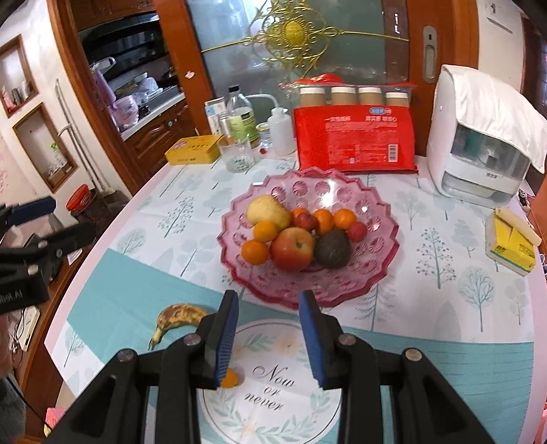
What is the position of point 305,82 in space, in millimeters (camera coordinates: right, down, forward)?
(74, -318, 440)

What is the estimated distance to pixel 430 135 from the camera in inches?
17.36

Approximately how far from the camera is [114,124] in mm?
992

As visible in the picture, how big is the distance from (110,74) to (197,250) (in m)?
1.964

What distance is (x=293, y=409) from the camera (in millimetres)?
219

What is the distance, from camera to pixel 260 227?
334mm

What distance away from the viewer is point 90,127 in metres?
0.917

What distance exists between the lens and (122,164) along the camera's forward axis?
1133mm

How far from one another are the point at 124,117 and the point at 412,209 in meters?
1.614

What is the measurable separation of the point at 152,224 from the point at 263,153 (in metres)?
0.363

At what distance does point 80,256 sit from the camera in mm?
1035

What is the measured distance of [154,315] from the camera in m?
0.340

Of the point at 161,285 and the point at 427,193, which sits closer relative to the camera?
the point at 161,285

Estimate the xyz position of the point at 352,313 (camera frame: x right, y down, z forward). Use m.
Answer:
(0.117, 0.133, 0.301)

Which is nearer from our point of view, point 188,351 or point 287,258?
point 188,351

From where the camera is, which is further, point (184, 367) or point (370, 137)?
point (370, 137)

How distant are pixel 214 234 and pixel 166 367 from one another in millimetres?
402
